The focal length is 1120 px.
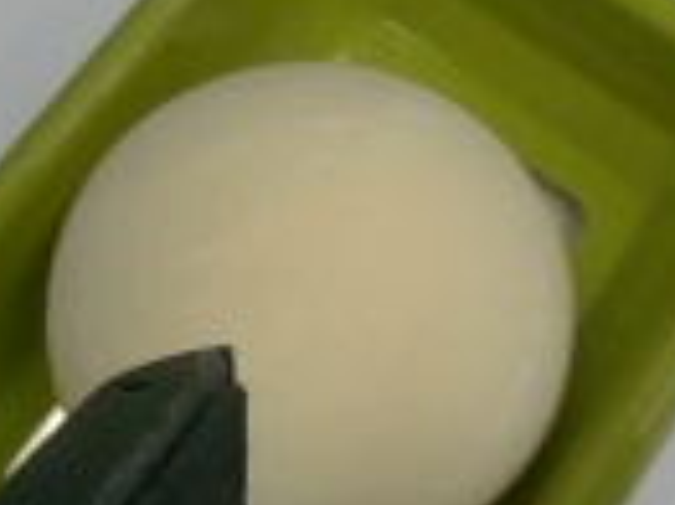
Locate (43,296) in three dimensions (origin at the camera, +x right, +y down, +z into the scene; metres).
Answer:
(-0.041, 0.007, 0.167)

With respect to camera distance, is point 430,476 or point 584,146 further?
point 584,146

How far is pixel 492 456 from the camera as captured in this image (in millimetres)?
135

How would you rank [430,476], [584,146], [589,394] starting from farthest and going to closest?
[584,146] → [589,394] → [430,476]

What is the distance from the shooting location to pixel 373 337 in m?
0.135

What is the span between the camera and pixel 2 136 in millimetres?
197

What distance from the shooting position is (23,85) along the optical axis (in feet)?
0.655

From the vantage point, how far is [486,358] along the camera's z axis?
5.34 inches

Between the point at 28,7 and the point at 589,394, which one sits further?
the point at 28,7

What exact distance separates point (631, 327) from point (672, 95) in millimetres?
36

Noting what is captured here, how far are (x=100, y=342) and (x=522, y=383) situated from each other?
0.167 ft

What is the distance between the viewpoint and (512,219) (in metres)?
0.142

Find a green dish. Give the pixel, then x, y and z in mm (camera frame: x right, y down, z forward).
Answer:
[667,121], at (52, -21, 173)

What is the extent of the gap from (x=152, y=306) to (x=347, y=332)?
0.023 m

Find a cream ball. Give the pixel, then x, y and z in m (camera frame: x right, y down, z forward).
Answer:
[311, 316], at (-0.003, 0.008, 0.136)

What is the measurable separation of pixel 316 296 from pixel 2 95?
88 millimetres

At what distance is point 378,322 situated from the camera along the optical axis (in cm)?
13.5

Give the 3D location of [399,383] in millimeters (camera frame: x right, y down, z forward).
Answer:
(8, 16, 134)

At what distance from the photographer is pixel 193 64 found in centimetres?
17.3
